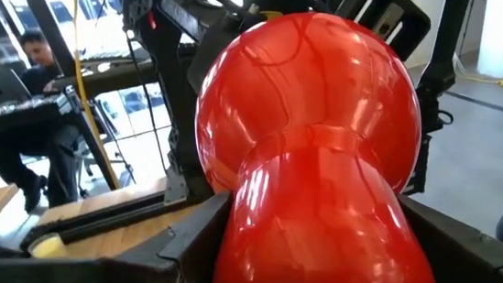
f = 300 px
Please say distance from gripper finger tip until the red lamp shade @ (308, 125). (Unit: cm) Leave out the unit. 3.1
